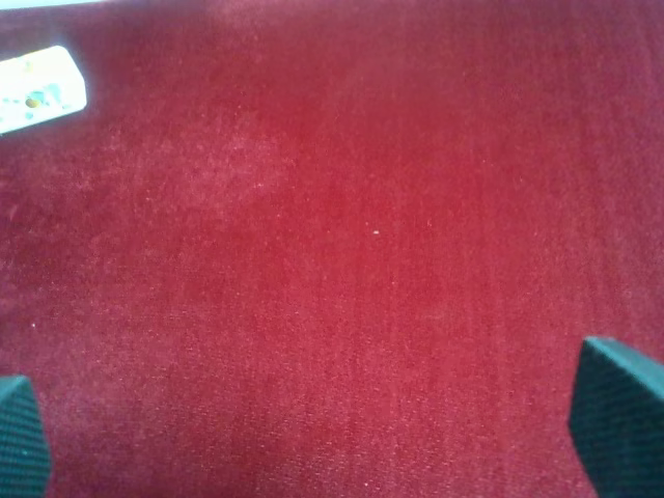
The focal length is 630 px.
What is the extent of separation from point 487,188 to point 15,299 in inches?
13.29

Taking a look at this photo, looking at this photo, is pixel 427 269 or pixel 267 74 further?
pixel 267 74

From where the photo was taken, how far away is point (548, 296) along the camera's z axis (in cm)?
40.2

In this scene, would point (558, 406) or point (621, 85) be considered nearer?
point (558, 406)

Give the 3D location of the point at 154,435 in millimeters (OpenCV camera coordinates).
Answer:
(-109, 102, 377)

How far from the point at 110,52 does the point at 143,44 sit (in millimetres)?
31

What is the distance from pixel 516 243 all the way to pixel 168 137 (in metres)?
0.286

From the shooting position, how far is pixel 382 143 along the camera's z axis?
48.8 centimetres

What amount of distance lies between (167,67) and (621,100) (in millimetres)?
379

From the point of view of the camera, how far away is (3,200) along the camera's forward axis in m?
0.496

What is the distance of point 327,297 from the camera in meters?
0.417

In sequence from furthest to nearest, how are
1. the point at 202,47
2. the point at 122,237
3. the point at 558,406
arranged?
1. the point at 202,47
2. the point at 122,237
3. the point at 558,406

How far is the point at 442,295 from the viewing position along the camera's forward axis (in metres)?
0.410

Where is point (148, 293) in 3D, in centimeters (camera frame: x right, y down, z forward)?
(-12.9, 2.1, 43.4)

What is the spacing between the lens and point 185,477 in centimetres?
36.1

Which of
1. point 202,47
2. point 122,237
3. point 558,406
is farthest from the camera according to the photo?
point 202,47

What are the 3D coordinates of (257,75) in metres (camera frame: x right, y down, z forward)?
(-0.069, -0.161, 0.549)

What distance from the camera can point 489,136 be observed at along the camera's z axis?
18.96 inches

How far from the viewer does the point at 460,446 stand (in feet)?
1.166

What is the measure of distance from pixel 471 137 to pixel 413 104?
0.190 ft

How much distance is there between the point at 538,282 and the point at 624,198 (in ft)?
0.303

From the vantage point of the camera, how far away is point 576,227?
1.405 ft
